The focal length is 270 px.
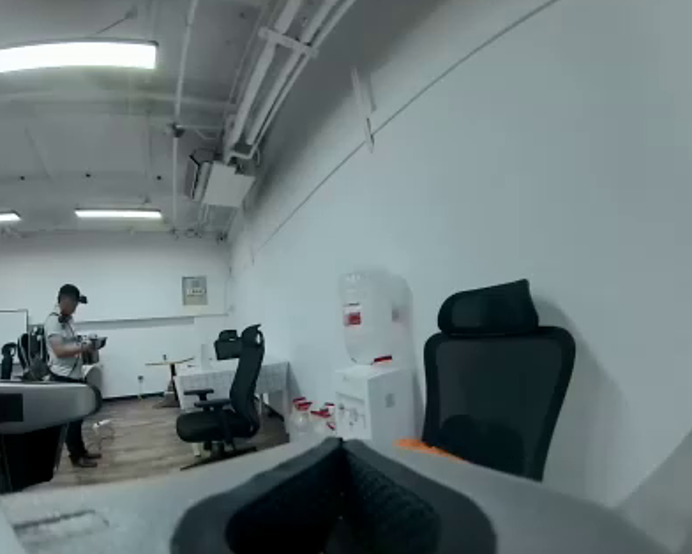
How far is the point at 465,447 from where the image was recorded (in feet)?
2.418

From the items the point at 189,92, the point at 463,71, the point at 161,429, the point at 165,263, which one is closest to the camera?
the point at 463,71

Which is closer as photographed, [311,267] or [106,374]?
[311,267]

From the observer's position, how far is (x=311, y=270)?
2.177m

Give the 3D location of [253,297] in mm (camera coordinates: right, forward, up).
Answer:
(-1299, 3609, -271)

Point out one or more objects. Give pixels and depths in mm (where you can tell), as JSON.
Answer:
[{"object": "chair", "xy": [498, 376], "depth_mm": 751}, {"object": "bag", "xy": [426, 445]}]

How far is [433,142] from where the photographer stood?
46.98 inches

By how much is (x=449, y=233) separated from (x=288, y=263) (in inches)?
69.89

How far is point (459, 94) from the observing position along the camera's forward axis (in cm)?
105.8

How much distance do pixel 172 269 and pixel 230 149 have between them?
10.572 ft

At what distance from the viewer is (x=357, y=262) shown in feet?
5.465

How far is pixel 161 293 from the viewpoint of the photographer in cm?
442.2

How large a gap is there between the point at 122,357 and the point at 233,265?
2694 mm

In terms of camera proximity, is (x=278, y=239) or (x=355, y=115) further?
(x=278, y=239)

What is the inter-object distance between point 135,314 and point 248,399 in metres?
3.881

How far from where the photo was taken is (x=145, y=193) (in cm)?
357.0

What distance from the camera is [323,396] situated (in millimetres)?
1959

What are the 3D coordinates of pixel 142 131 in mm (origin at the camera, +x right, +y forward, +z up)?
(-2397, 2554, 1804)
